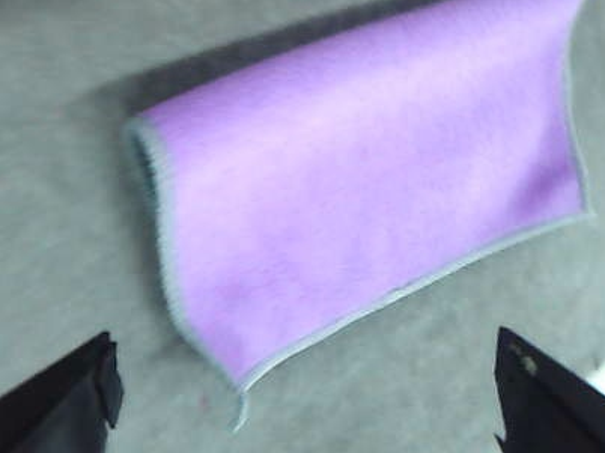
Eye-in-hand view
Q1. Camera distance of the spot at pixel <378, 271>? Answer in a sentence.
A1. It's about 31.0 cm away.

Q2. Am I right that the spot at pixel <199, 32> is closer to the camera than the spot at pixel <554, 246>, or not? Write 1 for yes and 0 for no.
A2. 1

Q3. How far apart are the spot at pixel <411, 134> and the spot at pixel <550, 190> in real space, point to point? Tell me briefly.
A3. Roughly 10.9 cm in a straight line.

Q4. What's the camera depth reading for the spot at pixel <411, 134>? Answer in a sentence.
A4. The camera is 29.9 cm from the spot at pixel <411, 134>.

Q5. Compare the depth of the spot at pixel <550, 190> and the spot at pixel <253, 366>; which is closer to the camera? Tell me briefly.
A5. The spot at pixel <253, 366>.

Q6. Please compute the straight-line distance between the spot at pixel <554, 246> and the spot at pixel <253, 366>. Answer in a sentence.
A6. They're about 20.8 cm apart.

